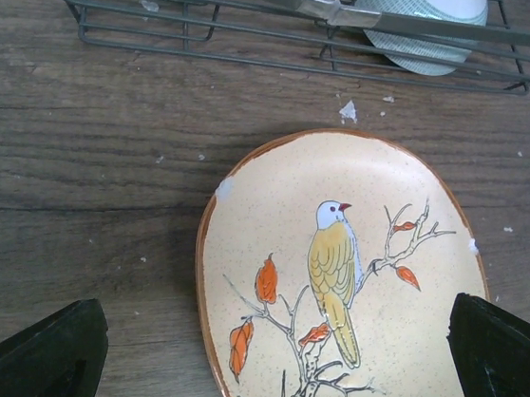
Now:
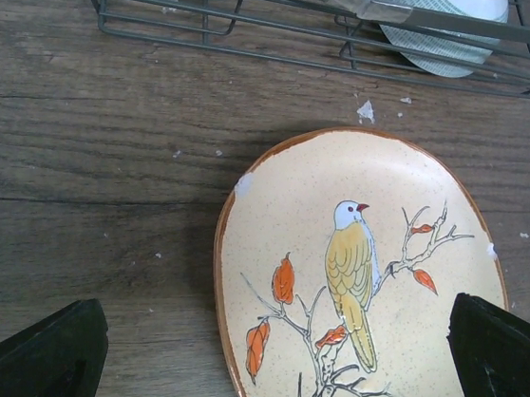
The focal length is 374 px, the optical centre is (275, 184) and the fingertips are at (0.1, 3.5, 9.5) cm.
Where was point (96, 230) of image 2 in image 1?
[81, 236]
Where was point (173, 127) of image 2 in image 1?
[156, 133]
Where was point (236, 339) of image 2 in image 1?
[219, 339]
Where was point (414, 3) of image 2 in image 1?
[393, 4]
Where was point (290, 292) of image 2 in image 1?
[273, 292]
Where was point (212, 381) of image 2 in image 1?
[198, 380]
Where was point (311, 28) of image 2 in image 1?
[290, 31]
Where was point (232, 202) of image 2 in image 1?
[213, 206]
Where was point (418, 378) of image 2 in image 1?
[401, 372]
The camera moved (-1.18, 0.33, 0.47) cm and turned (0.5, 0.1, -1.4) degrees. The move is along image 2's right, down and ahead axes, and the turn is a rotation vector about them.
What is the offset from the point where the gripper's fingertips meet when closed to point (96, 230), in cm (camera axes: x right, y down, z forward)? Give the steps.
In image 1: (81, 236)
Lens distortion: small
With the camera's turn undone = (81, 236) rotated by (-0.5, -0.1, 1.4) degrees = (79, 235)
Parallax in x = 79 - 96 = -17 px
Pixels from centre = 79 - 275 = -196 px
Depth = (focal length * move right - pixels from centre * move ahead) / parallax = (374 * (-1.18) - (-196) * 0.47) / (-17) = (-441.32 - (-92.12)) / (-17) = -349.2 / (-17) = 20.5 cm
Right of the camera = (x - centre x) * depth / focal length = (96 - 275) * 20.5 / 374 = -9.8 cm
Down from the camera = (y - centre y) * depth / focal length = (230 - 184) * 20.5 / 374 = 2.5 cm
From the fingertips = (right, down, depth) - fingertips = (-9.8, 2.5, 20.5) - (0.1, 3.5, 9.5) = (-9.9, -1.0, 11.0) cm
Between the fingers? no
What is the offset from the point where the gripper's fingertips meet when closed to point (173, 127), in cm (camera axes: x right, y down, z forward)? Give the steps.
In image 1: (156, 133)
Lens distortion: small
With the camera's turn undone = (156, 133) rotated by (-0.5, -0.1, 1.4) degrees = (157, 133)
Parallax in x = 157 - 173 = -16 px
Pixels from centre = 157 - 275 = -118 px
Depth = (focal length * move right - pixels from centre * move ahead) / parallax = (374 * (-1.18) - (-118) * 0.47) / (-16) = (-441.32 - (-55.46)) / (-16) = -385.86 / (-16) = 24.1 cm
Right of the camera = (x - centre x) * depth / focal length = (173 - 275) * 24.1 / 374 = -6.6 cm
Down from the camera = (y - centre y) * depth / focal length = (127 - 184) * 24.1 / 374 = -3.7 cm
From the fingertips = (right, down, depth) - fingertips = (-6.6, -3.7, 24.1) - (0.1, 3.5, 9.5) = (-6.7, -7.2, 14.6) cm
Between the fingers? no
